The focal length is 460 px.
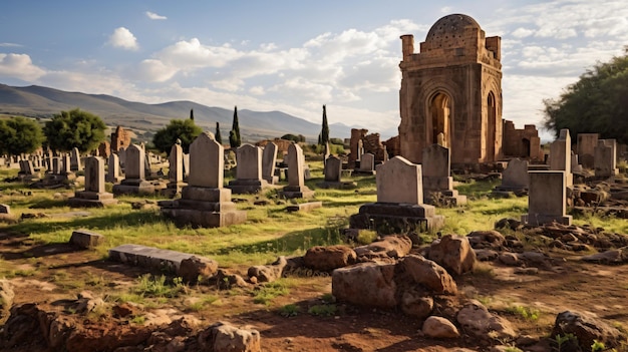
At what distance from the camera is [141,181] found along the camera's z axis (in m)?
16.8

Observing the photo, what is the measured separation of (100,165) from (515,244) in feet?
38.6

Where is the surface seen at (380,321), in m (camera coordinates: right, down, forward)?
(0.65, 1.42, 4.48)

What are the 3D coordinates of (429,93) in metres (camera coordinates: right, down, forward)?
(6.34, -4.50, 25.08)

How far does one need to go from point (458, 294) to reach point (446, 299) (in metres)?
0.35

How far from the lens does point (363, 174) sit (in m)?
25.7

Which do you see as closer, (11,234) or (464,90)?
(11,234)

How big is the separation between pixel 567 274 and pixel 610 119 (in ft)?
111

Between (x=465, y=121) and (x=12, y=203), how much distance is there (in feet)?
66.9

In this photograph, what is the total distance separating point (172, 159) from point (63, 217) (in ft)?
20.6

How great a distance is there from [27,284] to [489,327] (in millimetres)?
5612

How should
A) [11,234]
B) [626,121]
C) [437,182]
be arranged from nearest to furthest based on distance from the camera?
[11,234] → [437,182] → [626,121]

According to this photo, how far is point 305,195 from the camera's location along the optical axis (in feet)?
51.5

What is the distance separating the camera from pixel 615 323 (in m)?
4.22

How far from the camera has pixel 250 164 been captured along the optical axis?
17438 millimetres

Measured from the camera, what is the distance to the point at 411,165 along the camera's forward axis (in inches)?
387

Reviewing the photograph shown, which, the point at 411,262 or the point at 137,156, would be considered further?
the point at 137,156

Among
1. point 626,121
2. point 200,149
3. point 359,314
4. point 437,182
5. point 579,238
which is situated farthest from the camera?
point 626,121

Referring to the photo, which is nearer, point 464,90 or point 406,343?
point 406,343

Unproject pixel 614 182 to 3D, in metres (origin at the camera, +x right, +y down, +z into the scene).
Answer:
(11.70, 0.23, 17.86)

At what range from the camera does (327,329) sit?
4223 mm

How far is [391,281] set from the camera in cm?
491

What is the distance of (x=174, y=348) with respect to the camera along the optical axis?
364 centimetres
